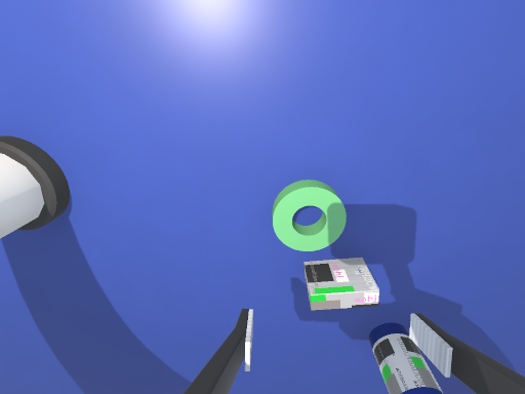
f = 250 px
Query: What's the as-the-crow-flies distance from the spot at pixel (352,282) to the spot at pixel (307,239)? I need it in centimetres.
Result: 5.9
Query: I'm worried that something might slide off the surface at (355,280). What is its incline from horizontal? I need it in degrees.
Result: 90
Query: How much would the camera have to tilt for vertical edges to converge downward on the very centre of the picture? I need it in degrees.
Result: 24
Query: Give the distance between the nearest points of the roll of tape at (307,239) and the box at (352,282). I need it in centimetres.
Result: 2.6
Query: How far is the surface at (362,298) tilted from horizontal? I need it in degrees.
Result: 0
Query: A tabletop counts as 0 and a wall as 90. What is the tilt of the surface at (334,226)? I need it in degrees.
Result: 0
